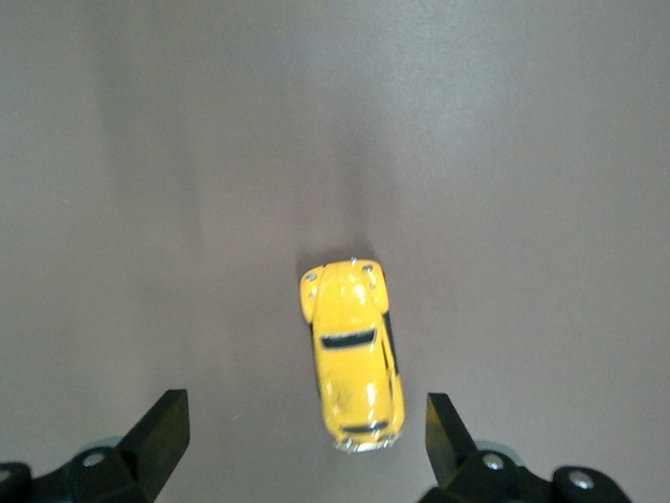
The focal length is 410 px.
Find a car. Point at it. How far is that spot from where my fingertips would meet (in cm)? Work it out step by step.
Where the fingertips would meet: pixel (310, 400), depth ≈ 16.4 cm
Car: pixel (342, 293), depth ≈ 21.0 cm
Ahead = object depth − fingertip depth = 21.0 − 16.4 = 4.6 cm
Right of the fingertips ≈ 1.4 cm
Down from the fingertips ≈ -3.9 cm
Total distance = √(ahead² + right² + down²) = √(4.6² + 1.4² + (-3.9)²) = 6.2 cm
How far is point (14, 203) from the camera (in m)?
0.24
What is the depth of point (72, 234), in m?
0.24
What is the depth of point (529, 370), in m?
0.23
